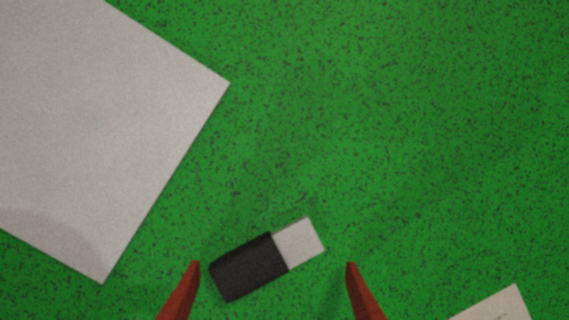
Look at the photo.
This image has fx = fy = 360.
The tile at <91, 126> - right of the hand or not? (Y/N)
N
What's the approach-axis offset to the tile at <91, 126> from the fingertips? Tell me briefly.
Something like 0.8 cm.
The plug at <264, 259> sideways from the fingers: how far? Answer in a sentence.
I'd say 0.3 cm left.
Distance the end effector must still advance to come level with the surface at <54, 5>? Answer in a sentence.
I'd say 1.7 cm.
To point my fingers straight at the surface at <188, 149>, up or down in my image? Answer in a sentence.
It's up.
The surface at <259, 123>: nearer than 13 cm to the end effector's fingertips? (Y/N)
Y
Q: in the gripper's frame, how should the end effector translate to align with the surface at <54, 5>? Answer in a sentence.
Correction is 8.4 cm left and 10.7 cm up.
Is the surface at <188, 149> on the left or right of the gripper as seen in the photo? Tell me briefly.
Left, that's it.
